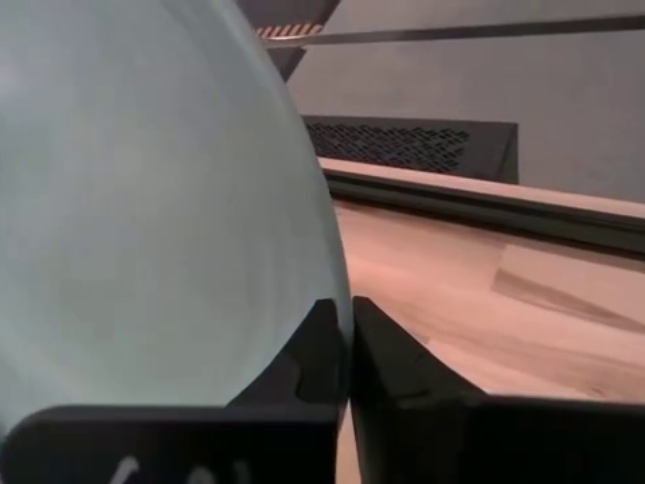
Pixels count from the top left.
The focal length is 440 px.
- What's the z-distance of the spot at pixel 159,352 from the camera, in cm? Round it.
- About 15 cm from the camera.
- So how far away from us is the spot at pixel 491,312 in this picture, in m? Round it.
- Its depth is about 0.32 m.
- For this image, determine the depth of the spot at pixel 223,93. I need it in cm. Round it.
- 11 cm.
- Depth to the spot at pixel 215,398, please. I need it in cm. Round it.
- Roughly 15 cm.
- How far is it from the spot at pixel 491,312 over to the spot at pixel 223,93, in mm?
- Straight line: 271 mm.
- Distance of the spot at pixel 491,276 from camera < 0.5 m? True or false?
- true
